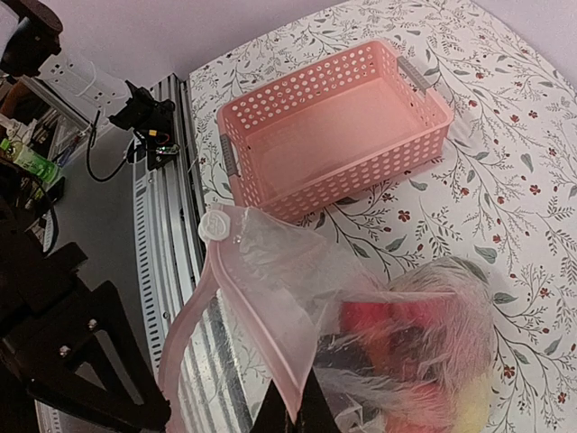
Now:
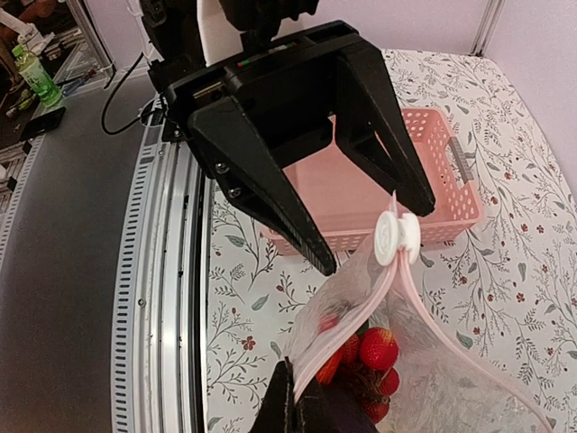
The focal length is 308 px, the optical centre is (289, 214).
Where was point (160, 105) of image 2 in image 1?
[139, 142]
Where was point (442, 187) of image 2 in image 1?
[412, 111]
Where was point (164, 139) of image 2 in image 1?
[150, 168]
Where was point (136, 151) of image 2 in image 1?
[130, 187]
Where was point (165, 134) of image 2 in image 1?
[150, 164]
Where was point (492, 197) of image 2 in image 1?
[469, 100]
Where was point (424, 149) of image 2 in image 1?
[386, 83]
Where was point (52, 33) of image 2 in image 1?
[34, 120]
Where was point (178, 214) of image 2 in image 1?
[178, 227]
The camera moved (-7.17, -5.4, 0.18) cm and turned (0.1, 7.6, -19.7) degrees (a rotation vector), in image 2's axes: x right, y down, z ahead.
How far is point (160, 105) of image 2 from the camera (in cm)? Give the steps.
In image 1: (139, 142)
Lens distortion: too large to triangulate
Depth ≈ 59.6 cm
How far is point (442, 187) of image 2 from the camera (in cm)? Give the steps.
In image 1: (412, 111)
Lens distortion: too large to triangulate
Depth ≈ 45.2 cm
